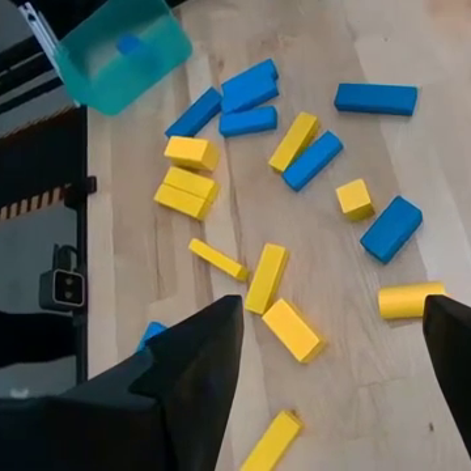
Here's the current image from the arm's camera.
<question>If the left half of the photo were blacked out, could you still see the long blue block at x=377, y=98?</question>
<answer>yes</answer>
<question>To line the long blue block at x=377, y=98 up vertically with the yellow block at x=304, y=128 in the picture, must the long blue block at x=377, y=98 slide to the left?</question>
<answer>yes</answer>
